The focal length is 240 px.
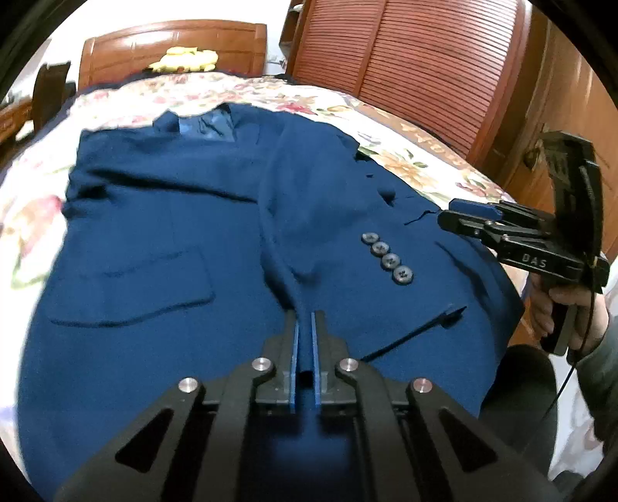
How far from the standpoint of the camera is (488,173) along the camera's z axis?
765 mm

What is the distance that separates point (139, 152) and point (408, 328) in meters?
0.356

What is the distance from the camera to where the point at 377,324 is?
126 millimetres

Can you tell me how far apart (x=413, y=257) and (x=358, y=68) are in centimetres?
123.6

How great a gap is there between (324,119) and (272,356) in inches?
26.28

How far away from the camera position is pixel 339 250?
0.168 meters

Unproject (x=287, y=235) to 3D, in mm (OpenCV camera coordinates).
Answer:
(-15, -15, 175)

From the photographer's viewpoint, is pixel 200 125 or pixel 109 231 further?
pixel 200 125

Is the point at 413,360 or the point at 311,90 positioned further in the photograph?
the point at 311,90

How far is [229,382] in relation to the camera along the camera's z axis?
0.065 m

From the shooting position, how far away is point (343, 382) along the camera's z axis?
7.1cm

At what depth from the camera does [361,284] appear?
146 mm

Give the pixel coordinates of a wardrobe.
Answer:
[433,62]

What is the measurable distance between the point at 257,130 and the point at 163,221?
0.310 metres

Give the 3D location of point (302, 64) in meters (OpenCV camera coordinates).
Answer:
(-0.034, -1.318, 1.236)

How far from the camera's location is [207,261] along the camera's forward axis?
159 mm

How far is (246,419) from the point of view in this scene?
0.166 ft

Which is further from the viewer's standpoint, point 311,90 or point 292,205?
point 311,90
